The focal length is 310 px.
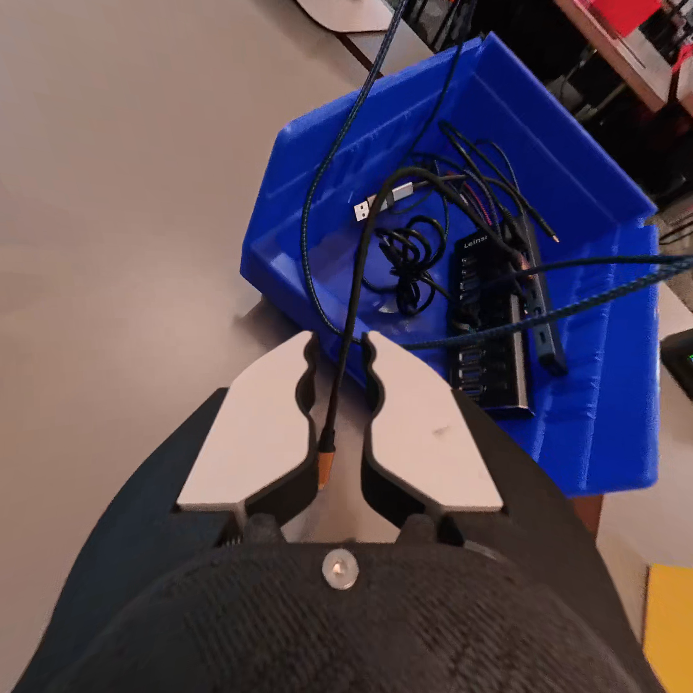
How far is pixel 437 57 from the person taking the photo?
7.90 inches

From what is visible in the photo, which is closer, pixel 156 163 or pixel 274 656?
pixel 274 656

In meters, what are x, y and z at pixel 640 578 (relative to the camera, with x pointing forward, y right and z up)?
(0.231, 0.220, -0.175)

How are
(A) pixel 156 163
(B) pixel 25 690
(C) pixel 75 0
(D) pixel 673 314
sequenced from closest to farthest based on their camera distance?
(B) pixel 25 690, (A) pixel 156 163, (C) pixel 75 0, (D) pixel 673 314

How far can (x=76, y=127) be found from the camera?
191mm

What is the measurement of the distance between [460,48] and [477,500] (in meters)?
0.286

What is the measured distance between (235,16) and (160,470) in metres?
0.415

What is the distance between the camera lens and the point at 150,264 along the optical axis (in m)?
0.179

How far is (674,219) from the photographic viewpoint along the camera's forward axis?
3.069 meters

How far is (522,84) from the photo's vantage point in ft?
0.901

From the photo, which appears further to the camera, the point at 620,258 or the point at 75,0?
the point at 75,0

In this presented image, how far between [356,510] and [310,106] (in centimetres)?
34.7

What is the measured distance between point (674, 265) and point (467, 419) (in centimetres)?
10.0

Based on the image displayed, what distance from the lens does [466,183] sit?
31.9 centimetres

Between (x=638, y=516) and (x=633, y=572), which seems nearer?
(x=633, y=572)

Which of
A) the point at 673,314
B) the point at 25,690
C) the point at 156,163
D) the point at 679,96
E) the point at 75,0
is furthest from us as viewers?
the point at 679,96

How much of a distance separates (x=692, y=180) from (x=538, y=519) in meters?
1.740

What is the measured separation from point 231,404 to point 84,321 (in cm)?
12.5

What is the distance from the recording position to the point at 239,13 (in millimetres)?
304

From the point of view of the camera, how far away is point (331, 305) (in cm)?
15.9

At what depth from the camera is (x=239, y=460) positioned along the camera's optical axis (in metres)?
0.071

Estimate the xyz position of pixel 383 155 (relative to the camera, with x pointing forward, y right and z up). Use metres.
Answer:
(0.222, 0.025, 0.134)

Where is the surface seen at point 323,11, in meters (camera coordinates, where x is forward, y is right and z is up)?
(0.366, -0.028, 0.385)
